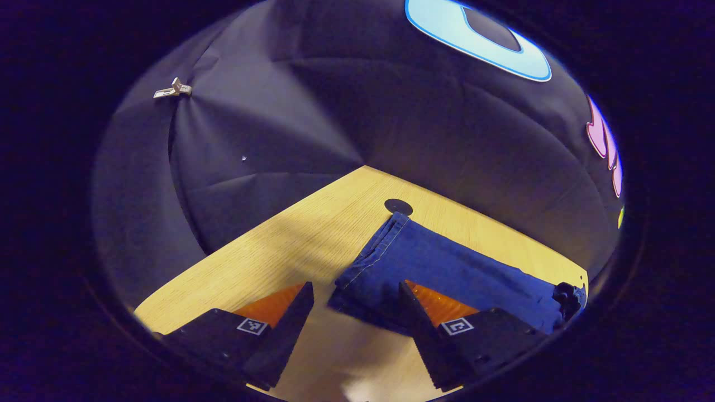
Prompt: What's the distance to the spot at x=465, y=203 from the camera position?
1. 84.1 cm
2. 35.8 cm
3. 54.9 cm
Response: 2.

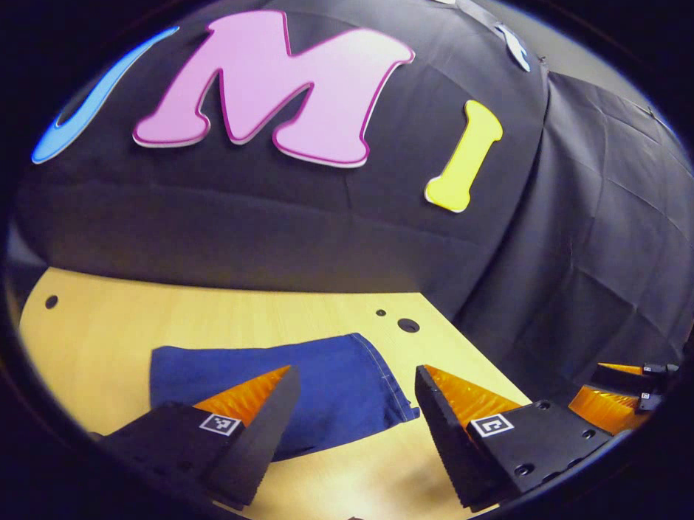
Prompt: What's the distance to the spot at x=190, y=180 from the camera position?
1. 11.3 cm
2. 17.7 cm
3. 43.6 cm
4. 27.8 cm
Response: 4.

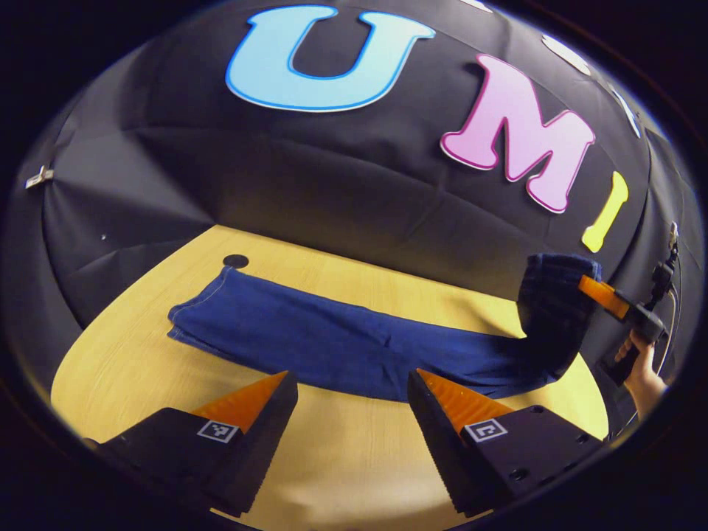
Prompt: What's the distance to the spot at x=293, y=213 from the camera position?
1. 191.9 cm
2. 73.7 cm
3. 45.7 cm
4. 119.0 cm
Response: 3.

